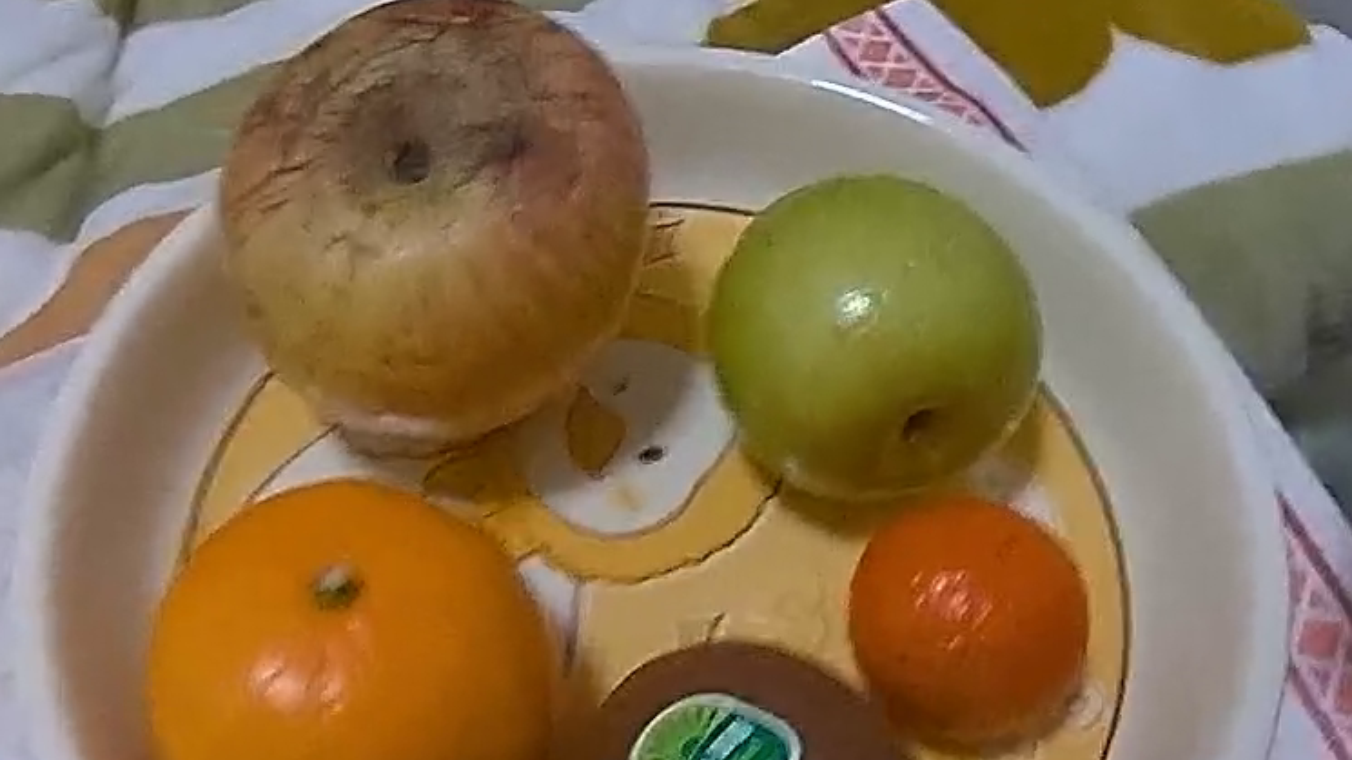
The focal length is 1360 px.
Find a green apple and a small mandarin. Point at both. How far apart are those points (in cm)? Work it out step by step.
Green apple: pixel (873, 329), depth ~ 20.6 cm
Small mandarin: pixel (964, 613), depth ~ 19.6 cm
Offset across the image ~ 4.5 cm
Depth offset = 20.6 - 19.6 = 1.0 cm
Distance = sqrt(offset across the image**2 + depth offset**2) = sqrt(4.5**2 + 1.0**2) = 4.6 cm
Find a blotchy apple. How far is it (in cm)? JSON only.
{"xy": [432, 218], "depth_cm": 18.7}
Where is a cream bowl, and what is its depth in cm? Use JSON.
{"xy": [1207, 416], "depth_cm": 22.5}
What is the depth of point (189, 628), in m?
0.164
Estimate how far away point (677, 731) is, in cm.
17.0
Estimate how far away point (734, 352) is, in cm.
21.3
